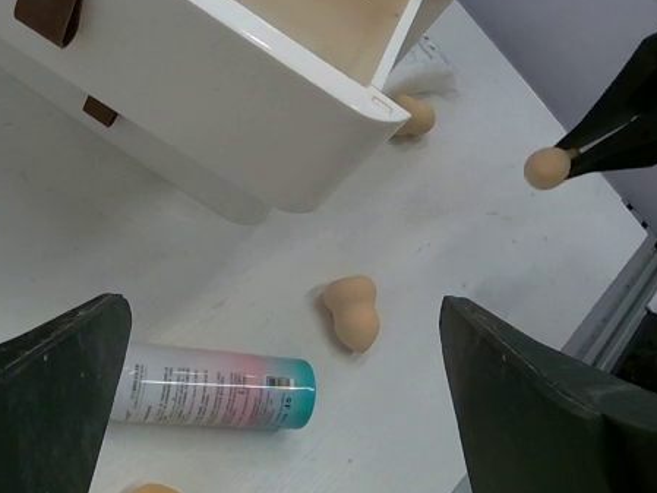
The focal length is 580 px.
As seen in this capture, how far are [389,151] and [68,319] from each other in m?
0.466

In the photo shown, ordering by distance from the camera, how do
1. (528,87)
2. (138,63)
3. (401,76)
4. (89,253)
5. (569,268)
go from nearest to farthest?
1. (138,63)
2. (89,253)
3. (401,76)
4. (569,268)
5. (528,87)

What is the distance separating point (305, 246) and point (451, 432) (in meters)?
0.184

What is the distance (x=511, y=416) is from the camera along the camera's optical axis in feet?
0.328

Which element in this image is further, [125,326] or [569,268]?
[569,268]

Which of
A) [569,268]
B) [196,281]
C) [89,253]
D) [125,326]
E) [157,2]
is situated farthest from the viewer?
[569,268]

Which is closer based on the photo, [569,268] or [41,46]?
[41,46]

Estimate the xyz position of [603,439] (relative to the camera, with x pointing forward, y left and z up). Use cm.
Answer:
(6.9, -3.3, -2.3)

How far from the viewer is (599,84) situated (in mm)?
757

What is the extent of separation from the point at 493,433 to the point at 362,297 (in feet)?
1.020

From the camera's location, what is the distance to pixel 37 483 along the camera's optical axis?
100 millimetres

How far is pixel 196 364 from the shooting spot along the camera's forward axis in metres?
0.327

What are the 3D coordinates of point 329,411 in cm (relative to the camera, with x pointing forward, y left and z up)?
(40.5, -0.1, -11.6)

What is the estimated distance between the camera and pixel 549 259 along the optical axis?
609 millimetres

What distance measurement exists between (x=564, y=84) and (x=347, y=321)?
0.547 metres

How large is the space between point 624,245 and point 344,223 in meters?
0.393

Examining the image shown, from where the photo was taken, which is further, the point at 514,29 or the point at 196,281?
the point at 514,29

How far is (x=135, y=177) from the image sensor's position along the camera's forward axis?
409 millimetres

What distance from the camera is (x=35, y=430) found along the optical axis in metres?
0.099

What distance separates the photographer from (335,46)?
1.050ft

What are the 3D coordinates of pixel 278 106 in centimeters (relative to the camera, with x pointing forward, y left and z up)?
(21.6, 1.9, 5.3)

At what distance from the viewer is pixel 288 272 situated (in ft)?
1.441
